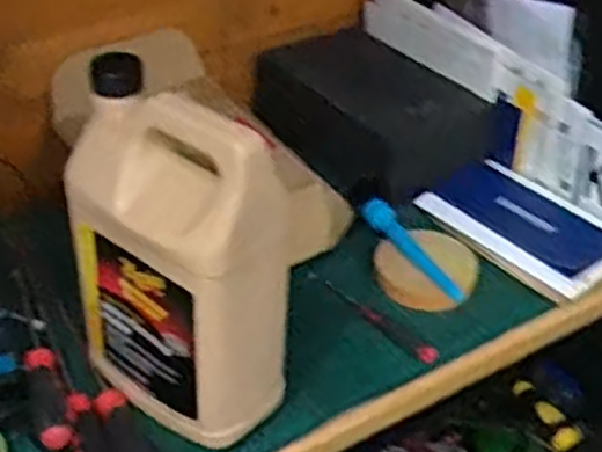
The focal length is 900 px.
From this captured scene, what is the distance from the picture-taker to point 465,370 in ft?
2.816

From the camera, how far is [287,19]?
112.7 centimetres

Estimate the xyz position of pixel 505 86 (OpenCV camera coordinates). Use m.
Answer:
(0.238, -0.162, 1.061)

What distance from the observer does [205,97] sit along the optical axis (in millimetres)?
1080

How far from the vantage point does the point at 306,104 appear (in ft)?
3.728

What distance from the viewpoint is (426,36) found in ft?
3.607

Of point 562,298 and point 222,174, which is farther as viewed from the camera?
point 562,298

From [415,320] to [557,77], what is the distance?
0.973ft

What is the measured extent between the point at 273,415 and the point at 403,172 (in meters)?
0.403

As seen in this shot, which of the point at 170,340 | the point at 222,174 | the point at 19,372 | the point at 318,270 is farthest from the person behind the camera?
the point at 318,270

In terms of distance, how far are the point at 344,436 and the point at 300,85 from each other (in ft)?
1.647

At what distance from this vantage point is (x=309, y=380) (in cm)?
81.2

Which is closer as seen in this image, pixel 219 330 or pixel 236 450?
pixel 219 330

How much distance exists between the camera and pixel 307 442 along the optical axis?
0.772 m

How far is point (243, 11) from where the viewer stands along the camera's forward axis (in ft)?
3.497

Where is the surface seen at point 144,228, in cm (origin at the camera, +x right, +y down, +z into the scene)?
(-11.3, 0.2, 65.1)

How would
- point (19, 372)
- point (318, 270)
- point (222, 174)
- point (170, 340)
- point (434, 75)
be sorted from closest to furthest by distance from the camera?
point (222, 174) → point (170, 340) → point (19, 372) → point (318, 270) → point (434, 75)

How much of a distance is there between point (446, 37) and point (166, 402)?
585 millimetres

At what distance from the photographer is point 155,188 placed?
647mm

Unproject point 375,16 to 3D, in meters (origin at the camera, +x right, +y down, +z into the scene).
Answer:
(0.093, -0.261, 1.133)

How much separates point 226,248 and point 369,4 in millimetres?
605

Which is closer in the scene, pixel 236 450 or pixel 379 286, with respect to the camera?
pixel 236 450

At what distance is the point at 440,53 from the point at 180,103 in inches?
21.22
